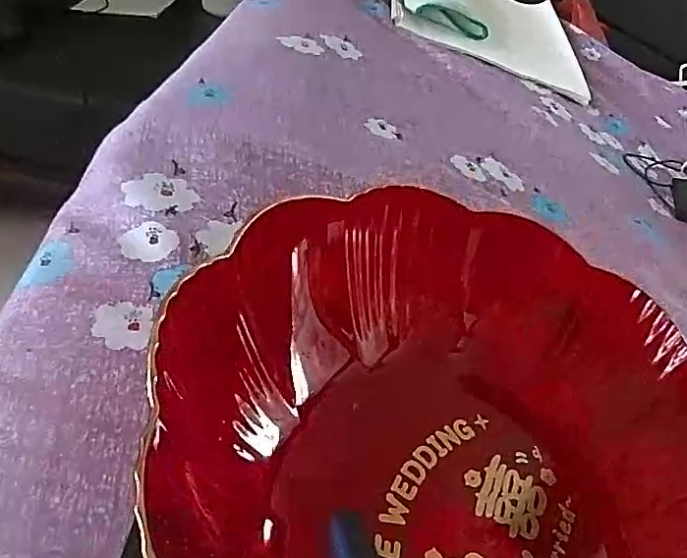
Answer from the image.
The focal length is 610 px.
(1) Looking at this photo, what's the depth of point (5, 266)? (in inches) Round it.
Solution: approximately 42 in
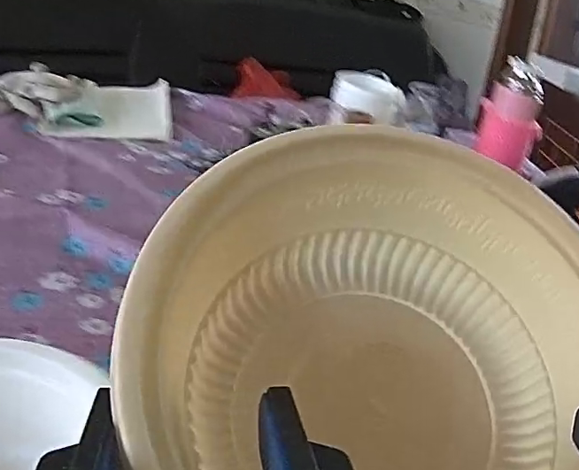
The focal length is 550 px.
(2) Looking at this photo, what's the depth of point (540, 18)? (in inches) Round it.
Solution: approximately 66 in
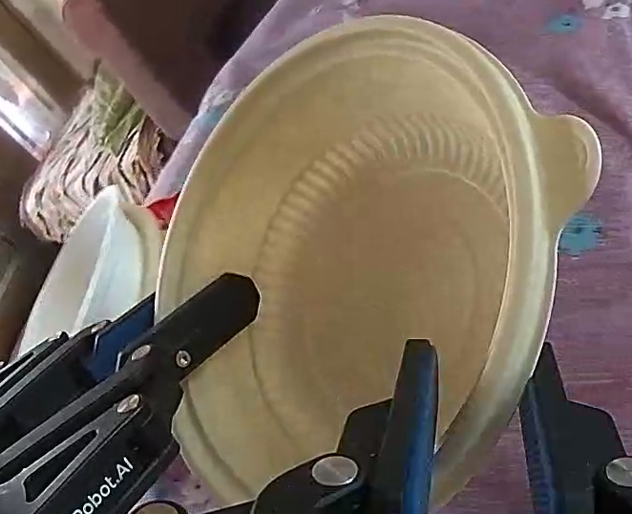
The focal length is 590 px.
(3) Looking at this photo, what's the depth of point (608, 410)? (in inches) Round it.
Solution: approximately 7 in
